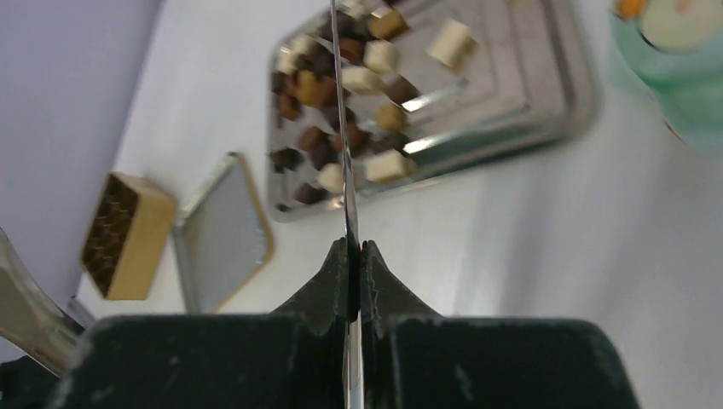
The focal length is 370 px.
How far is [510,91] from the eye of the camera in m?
0.302

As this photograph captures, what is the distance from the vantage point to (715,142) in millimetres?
192

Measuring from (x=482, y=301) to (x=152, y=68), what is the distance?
82.9 cm

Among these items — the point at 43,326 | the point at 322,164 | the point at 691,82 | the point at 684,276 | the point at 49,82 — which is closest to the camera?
the point at 43,326

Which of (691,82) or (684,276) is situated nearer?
(691,82)

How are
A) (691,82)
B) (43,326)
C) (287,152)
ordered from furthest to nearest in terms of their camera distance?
1. (287,152)
2. (691,82)
3. (43,326)

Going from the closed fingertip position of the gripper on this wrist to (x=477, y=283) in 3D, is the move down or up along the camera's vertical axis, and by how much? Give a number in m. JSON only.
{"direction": "down", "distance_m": 0.044}

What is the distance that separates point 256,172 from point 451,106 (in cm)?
27.6

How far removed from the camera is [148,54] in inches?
32.05

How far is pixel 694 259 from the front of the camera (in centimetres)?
21.5

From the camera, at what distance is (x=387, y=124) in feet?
1.173

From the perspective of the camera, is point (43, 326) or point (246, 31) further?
point (246, 31)

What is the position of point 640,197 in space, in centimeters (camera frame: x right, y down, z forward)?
(18.2, -0.6, 23.6)

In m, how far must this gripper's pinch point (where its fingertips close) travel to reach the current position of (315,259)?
0.255

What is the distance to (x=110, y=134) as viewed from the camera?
2.702ft

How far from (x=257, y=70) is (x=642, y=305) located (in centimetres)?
52.0

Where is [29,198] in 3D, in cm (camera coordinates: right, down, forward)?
(-66.4, -1.5, 73.5)

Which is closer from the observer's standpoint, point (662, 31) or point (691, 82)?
point (691, 82)

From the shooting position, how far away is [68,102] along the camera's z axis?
2.484ft

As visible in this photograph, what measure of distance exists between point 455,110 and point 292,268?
0.240m

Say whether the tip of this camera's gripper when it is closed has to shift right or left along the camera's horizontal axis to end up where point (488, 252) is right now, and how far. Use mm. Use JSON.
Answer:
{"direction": "right", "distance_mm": 103}

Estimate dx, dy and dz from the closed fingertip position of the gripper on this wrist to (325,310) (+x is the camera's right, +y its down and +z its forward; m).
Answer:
(-0.006, 0.006, -0.071)

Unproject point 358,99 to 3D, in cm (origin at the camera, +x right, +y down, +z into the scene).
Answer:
(-0.1, -11.7, 40.3)

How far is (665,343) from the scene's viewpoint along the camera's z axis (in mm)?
216

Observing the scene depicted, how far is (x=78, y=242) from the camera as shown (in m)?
0.810

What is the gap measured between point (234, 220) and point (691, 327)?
0.459 metres

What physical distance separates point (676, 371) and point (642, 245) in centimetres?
7.3
